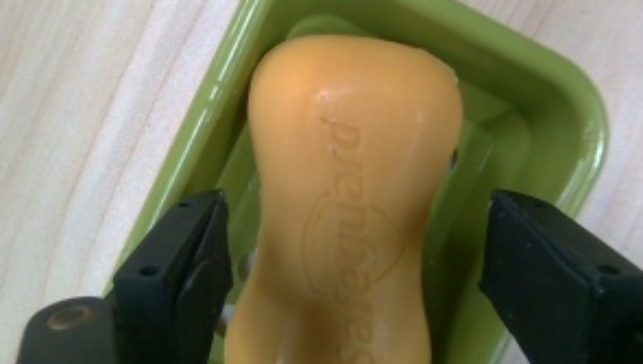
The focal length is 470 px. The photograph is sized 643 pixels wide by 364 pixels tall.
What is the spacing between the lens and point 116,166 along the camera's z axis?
0.141 metres

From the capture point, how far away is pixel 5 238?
0.140 m

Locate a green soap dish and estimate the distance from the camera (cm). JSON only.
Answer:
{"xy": [548, 96], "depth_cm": 11.4}

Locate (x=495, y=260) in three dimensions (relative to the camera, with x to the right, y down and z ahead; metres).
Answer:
(0.034, 0.015, 0.093)

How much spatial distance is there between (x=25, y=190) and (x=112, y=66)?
1.80 inches

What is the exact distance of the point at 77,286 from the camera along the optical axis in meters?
0.142

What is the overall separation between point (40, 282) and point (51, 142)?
43mm

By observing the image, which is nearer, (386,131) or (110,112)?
(386,131)

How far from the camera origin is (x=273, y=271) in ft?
0.341

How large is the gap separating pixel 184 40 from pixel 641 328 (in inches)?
5.09

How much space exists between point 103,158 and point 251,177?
0.047 m

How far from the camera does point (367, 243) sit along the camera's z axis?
0.101 meters

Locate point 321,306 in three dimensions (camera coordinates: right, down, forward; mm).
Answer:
(0, 27, 101)

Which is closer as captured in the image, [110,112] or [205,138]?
[205,138]

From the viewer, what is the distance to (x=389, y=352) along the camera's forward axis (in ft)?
0.336

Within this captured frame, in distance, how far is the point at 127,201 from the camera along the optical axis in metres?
0.141

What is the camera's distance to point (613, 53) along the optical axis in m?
0.147
